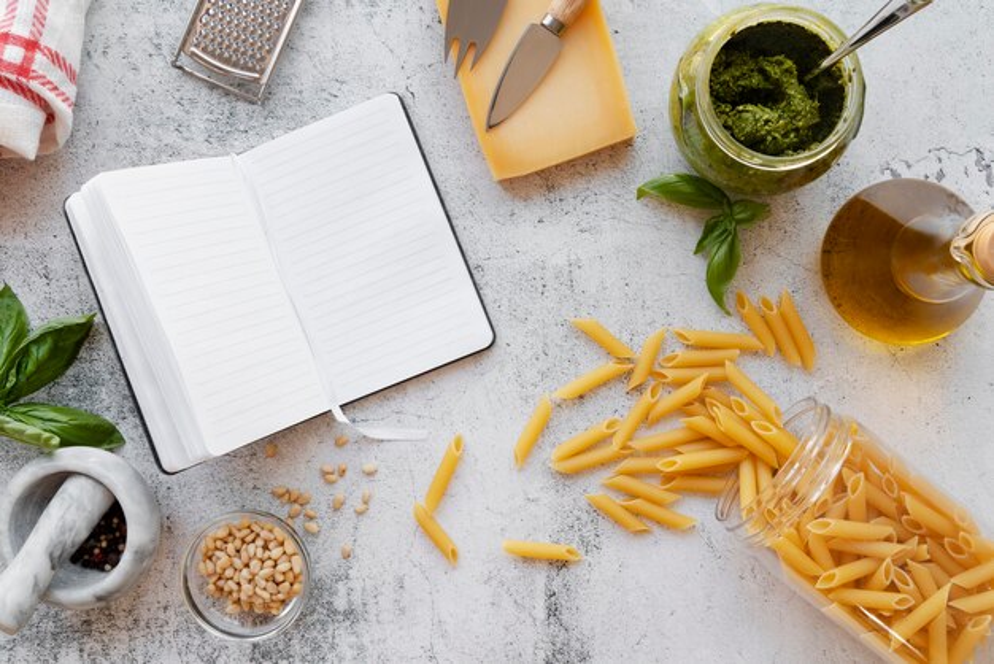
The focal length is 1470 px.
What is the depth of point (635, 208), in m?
0.768
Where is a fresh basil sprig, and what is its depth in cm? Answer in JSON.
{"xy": [713, 227], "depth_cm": 75.0}
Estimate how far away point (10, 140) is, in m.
0.733
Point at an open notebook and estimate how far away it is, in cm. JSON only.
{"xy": [278, 280], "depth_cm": 75.4}
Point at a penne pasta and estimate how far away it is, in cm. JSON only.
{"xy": [718, 340], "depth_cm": 75.8}
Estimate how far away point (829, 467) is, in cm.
69.7
